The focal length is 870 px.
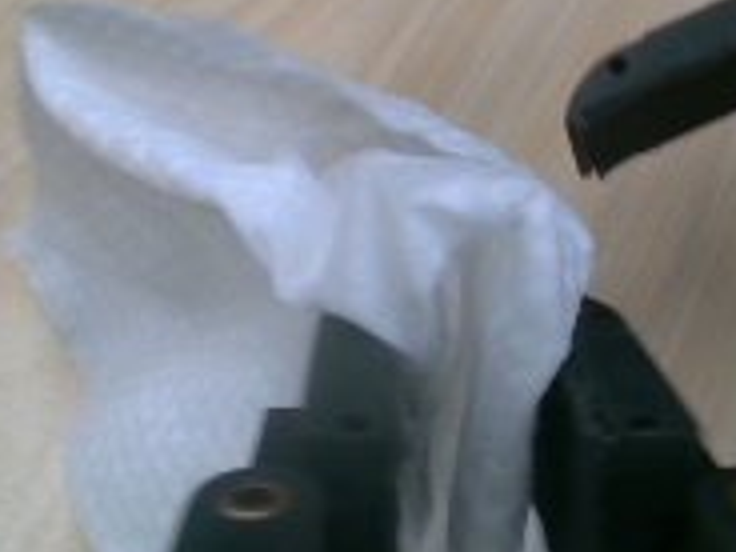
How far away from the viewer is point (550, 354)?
0.269ft

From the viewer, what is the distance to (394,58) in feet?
0.69

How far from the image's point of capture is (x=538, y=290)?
8.1cm

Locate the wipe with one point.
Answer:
(214, 206)

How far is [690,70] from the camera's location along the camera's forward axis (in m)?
0.14

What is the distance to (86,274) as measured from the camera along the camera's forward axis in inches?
5.86

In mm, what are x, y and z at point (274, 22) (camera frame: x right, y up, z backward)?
(-22, 59, -204)

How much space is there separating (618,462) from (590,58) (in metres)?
0.18

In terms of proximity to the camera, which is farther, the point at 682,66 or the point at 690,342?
the point at 690,342

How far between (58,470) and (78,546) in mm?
14

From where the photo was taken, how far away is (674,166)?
217 mm

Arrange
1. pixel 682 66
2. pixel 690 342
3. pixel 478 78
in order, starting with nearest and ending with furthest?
pixel 682 66 → pixel 690 342 → pixel 478 78

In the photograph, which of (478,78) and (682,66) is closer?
(682,66)

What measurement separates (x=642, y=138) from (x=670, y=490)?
9.4 centimetres

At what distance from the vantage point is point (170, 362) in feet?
0.41

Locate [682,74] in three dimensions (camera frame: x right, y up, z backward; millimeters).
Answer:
(51, 32, -140)

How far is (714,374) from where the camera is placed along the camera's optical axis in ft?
0.62
